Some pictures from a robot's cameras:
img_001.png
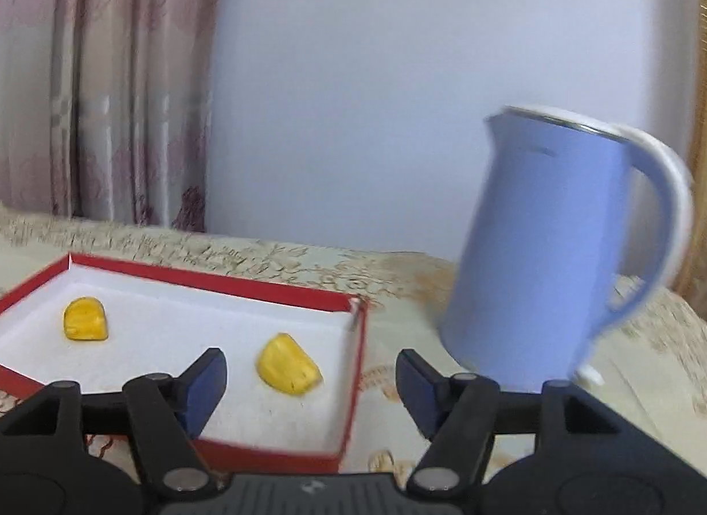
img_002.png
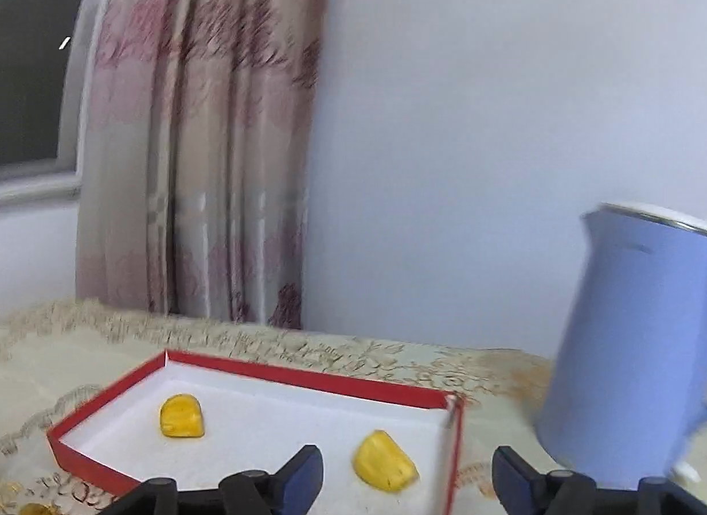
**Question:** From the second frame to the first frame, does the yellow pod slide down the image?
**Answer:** no

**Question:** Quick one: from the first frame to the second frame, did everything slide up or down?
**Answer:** down

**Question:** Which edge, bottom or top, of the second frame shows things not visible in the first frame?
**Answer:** top

